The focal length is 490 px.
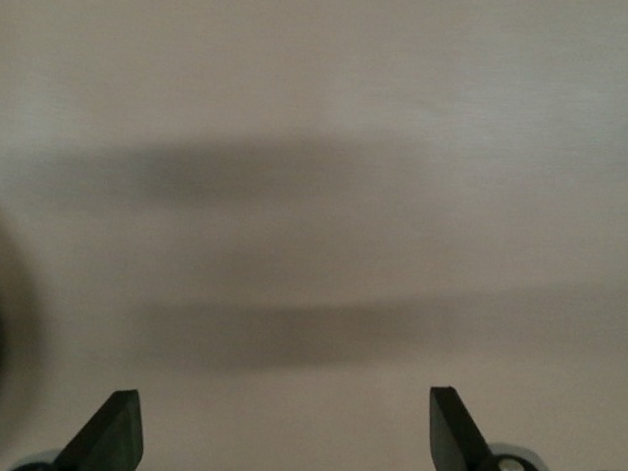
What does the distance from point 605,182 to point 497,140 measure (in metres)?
0.053

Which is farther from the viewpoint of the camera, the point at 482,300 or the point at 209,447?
the point at 209,447

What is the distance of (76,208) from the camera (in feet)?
0.810

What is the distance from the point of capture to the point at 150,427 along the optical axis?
266mm

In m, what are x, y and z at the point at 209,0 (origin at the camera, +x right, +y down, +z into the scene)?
(-0.048, -0.109, 0.223)

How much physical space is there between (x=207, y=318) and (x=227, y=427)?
2.38 inches

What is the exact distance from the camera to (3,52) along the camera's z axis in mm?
236

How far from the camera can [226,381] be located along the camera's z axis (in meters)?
0.257

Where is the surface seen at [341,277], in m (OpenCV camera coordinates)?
(0.014, 0.020, 0.241)

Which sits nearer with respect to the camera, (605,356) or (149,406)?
(605,356)

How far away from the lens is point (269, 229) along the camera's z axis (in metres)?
0.240

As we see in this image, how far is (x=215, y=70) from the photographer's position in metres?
0.229

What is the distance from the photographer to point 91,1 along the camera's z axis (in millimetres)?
228

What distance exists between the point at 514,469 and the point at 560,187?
158 millimetres

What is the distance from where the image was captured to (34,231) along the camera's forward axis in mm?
251

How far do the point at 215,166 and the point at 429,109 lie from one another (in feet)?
0.344

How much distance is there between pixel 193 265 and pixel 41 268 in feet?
0.267

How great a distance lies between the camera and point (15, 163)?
24.6 cm

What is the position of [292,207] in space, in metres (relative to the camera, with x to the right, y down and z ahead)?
(-0.010, -0.014, 0.237)

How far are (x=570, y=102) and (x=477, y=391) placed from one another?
5.70 inches
